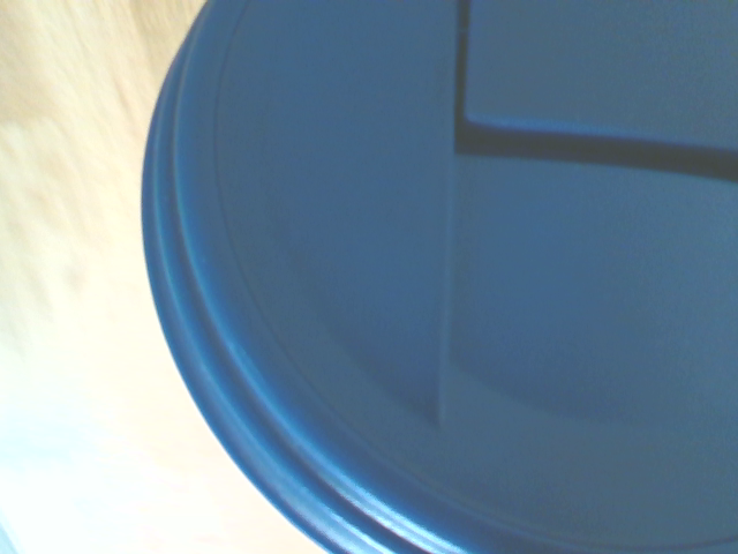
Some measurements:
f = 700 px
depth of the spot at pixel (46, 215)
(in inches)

17.6 inches or so.

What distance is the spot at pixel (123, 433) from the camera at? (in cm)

Maybe 51.6 centimetres.

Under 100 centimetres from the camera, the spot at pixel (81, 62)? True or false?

true

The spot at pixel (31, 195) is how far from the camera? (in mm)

440 millimetres.

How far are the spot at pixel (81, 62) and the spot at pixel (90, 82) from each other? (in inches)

It comes to 0.5 inches.

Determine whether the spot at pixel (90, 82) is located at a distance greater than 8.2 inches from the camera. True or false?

true

